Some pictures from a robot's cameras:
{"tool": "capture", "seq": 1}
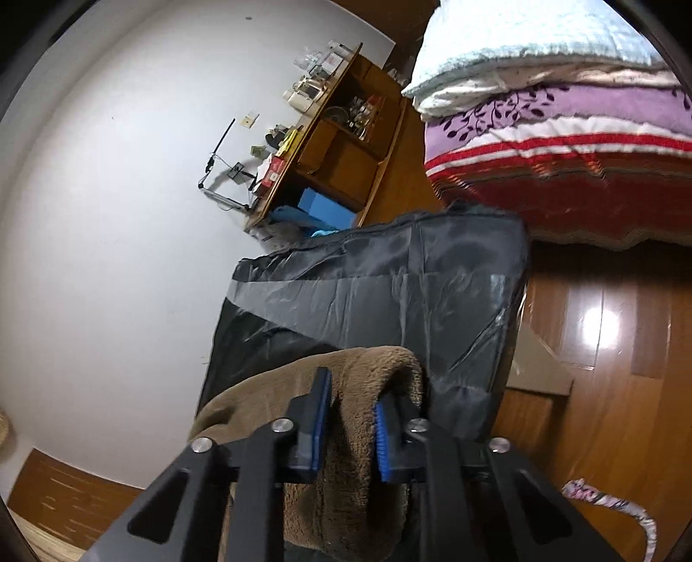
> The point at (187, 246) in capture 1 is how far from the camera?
Maybe 162 cm.
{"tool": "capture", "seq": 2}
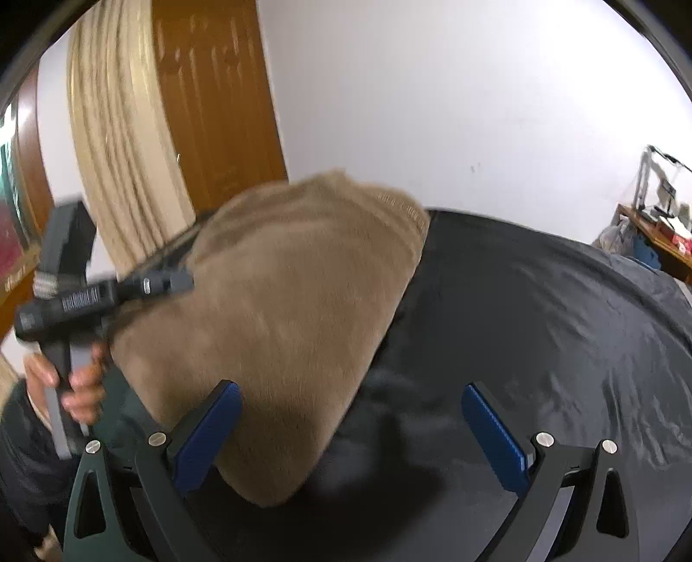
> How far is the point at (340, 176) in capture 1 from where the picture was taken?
Somewhere near 139 cm.
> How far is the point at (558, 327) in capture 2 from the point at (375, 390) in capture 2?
20 cm
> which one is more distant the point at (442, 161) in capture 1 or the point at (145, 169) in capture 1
Farther: the point at (145, 169) in capture 1
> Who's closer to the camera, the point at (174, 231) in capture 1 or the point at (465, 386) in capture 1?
The point at (465, 386) in capture 1, by the look of it.
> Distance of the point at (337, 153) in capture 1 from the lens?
136 cm.
